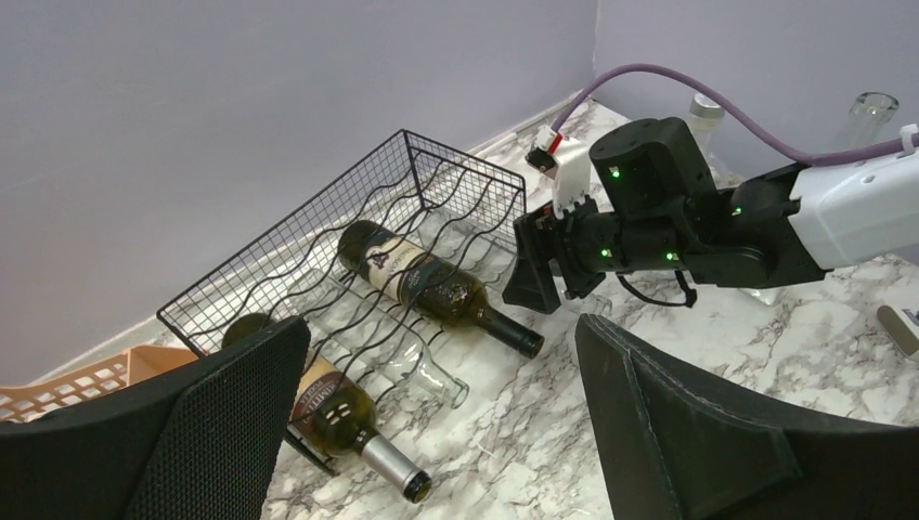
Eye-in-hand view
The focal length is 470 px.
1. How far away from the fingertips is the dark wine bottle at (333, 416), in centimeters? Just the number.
35.4
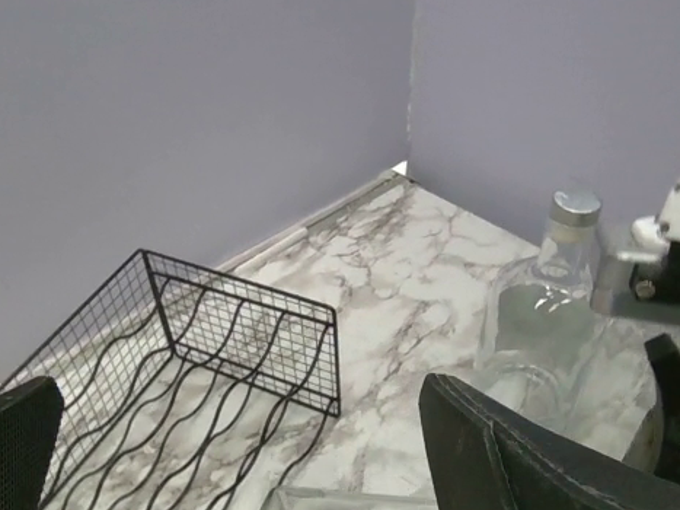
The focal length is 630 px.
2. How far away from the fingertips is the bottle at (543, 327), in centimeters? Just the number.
41.0
